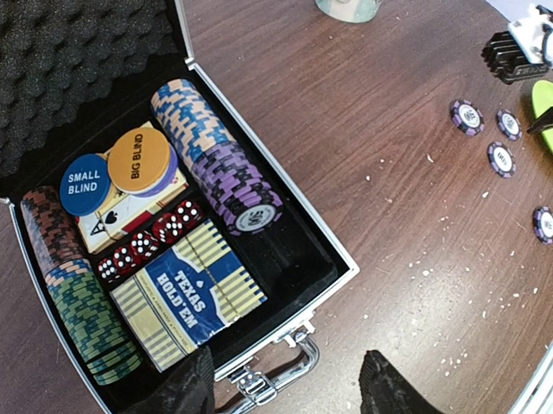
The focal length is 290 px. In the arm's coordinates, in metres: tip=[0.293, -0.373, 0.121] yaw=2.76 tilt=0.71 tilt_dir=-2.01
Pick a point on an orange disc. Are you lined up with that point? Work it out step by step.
Orange disc: pixel (141, 154)
Where the gripper would land if it went straight down: (281, 337)
Offset right in the picture ≈ -0.097 m
Offset up in the picture ≈ 0.116 m
Picture right, in the arm's axes = (cos(yaw), sin(yaw)) = (cos(2.76), sin(2.76)) = (-0.928, 0.372)
Picture up, in the arm's axes = (-sin(yaw), cos(yaw)) = (-0.372, -0.928)
Move = offset right × picture right + offset up × picture up = -0.097 × (-0.928, 0.372) + 0.116 × (-0.372, -0.928) = (0.047, -0.144) m
Target = tip + move = (0.293, -0.373) + (0.047, -0.144) = (0.340, -0.517) m
Distance to move = √(0.047² + (-0.144)²) = 0.151 m
Lined up (within 0.02 m)? 0.151 ≥ 0.02, so no
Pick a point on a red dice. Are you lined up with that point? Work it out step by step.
Red dice: pixel (144, 245)
Where the gripper would land if it went straight down: (281, 337)
Offset right in the picture ≈ -0.094 m
Offset up in the picture ≈ 0.057 m
Picture right, in the arm's axes = (cos(yaw), sin(yaw)) = (cos(2.76), sin(2.76)) = (-0.928, 0.372)
Picture up, in the arm's axes = (-sin(yaw), cos(yaw)) = (-0.372, -0.928)
Move = offset right × picture right + offset up × picture up = -0.094 × (-0.928, 0.372) + 0.057 × (-0.372, -0.928) = (0.066, -0.088) m
Target = tip + move = (0.293, -0.373) + (0.066, -0.088) = (0.359, -0.461) m
Distance to move = √(0.066² + (-0.088)²) = 0.110 m
Lined up (within 0.02 m)? 0.110 ≥ 0.02, so no
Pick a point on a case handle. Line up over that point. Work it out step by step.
Case handle: pixel (257, 388)
Where the gripper would land if it went straight down: (281, 337)
Offset right in the picture ≈ -0.015 m
Offset up in the picture ≈ -0.038 m
Picture right, in the arm's axes = (cos(yaw), sin(yaw)) = (cos(2.76), sin(2.76)) = (-0.928, 0.372)
Picture up, in the arm's axes = (-sin(yaw), cos(yaw)) = (-0.372, -0.928)
Move = offset right × picture right + offset up × picture up = -0.015 × (-0.928, 0.372) + (-0.038) × (-0.372, -0.928) = (0.028, 0.030) m
Target = tip + move = (0.293, -0.373) + (0.028, 0.030) = (0.321, -0.343) m
Distance to move = √(0.028² + 0.030²) = 0.041 m
Already lined up (within 0.02 m)? 0.041 ≥ 0.02, so no
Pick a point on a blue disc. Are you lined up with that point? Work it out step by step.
Blue disc: pixel (85, 185)
Where the gripper would land if it went straight down: (281, 337)
Offset right in the picture ≈ -0.145 m
Offset up in the picture ≈ 0.096 m
Picture right, in the arm's axes = (cos(yaw), sin(yaw)) = (cos(2.76), sin(2.76)) = (-0.928, 0.372)
Picture up, in the arm's axes = (-sin(yaw), cos(yaw)) = (-0.372, -0.928)
Move = offset right × picture right + offset up × picture up = -0.145 × (-0.928, 0.372) + 0.096 × (-0.372, -0.928) = (0.099, -0.143) m
Target = tip + move = (0.293, -0.373) + (0.099, -0.143) = (0.392, -0.516) m
Distance to move = √(0.099² + (-0.143)²) = 0.174 m
Lined up (within 0.02 m)? 0.174 ≥ 0.02, so no
